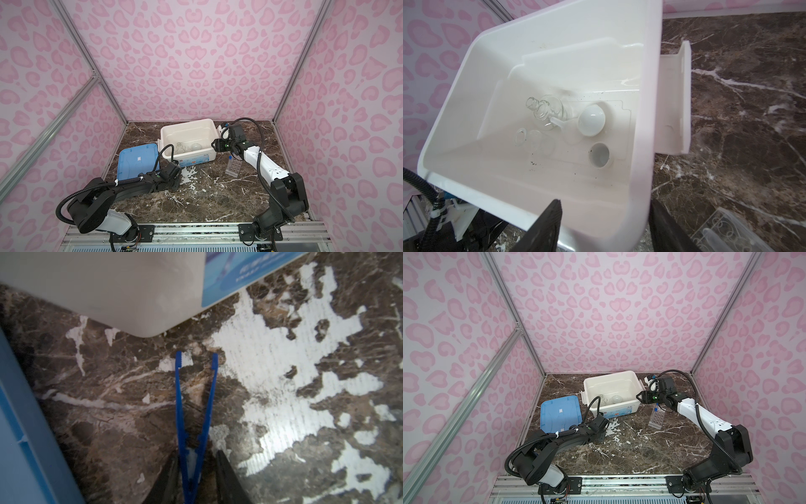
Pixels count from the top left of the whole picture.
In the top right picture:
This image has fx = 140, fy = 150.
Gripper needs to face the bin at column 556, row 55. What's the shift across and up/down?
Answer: Left: 8.3 centimeters; up: 8.1 centimeters
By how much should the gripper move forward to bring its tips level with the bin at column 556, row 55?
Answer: 22.3 centimeters
